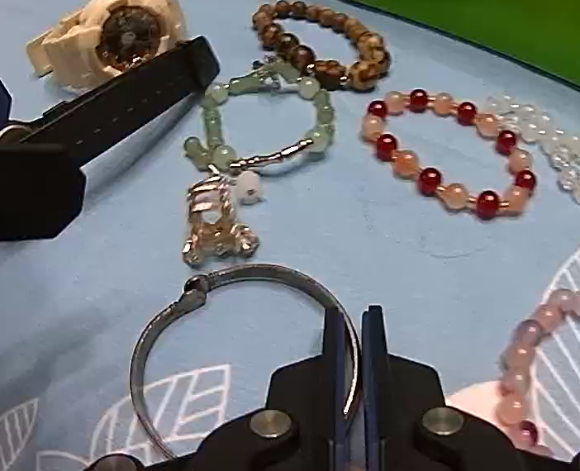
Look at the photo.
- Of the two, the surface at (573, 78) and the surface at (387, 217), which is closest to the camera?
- Pretty sure it's the surface at (387, 217).
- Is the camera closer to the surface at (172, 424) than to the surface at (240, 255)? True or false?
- true
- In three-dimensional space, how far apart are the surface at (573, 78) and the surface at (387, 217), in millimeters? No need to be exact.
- It comes to 113 mm.
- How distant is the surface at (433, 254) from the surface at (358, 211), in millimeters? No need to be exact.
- My estimate is 27 mm.
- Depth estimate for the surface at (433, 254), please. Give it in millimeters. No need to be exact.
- 145 mm, roughly.
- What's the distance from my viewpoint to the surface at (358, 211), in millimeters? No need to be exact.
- Maybe 157 mm.
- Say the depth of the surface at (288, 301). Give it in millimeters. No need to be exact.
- About 140 mm.
